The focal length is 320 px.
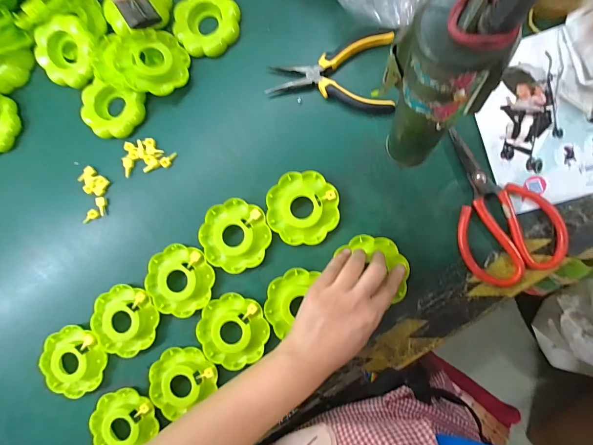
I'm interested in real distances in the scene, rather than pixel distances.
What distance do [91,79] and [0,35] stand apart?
0.123 metres

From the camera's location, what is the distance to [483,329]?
3.301 ft

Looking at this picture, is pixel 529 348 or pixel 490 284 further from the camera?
pixel 529 348

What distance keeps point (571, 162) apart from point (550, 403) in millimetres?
940

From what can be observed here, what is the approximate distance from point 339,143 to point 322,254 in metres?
0.137

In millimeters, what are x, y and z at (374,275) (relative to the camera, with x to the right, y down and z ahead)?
(76, 52, 317)

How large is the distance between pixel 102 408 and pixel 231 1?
52.3cm

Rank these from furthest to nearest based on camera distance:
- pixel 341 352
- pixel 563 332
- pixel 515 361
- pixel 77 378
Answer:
pixel 515 361, pixel 563 332, pixel 77 378, pixel 341 352

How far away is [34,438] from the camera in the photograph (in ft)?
1.302

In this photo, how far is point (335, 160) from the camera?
1.314 feet

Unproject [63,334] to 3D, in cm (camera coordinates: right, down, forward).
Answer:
(-29.1, 13.9, 40.5)

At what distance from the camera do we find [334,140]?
15.68 inches

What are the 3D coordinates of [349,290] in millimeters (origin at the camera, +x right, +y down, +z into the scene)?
(50, 65, 312)

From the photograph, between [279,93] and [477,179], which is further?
[279,93]

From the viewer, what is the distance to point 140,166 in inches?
16.74

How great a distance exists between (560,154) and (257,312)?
385 mm

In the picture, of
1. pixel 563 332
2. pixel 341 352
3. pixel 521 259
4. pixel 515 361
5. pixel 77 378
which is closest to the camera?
pixel 341 352

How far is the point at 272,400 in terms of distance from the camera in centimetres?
30.3

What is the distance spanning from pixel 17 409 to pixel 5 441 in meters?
0.037

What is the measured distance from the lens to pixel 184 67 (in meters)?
0.415

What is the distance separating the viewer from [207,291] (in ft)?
1.300

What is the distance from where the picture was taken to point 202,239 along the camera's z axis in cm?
39.9

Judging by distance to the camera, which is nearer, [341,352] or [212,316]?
[341,352]
